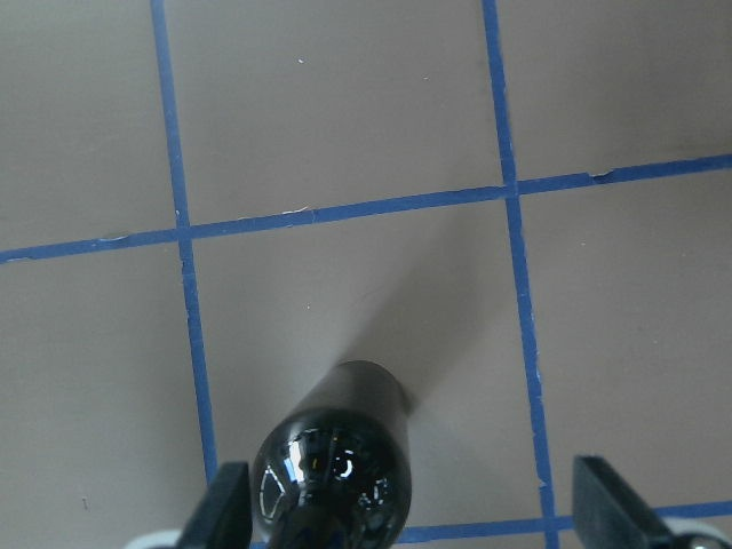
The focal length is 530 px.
Which side would I find the bottle on relative to my fingers, left or right?
Left
What distance is the bottle from the camera at? Round it.
21 cm
Quick one: in the hand's frame, is the bottle up or down from the tool line, and how far? Round it.
Down by 3 cm
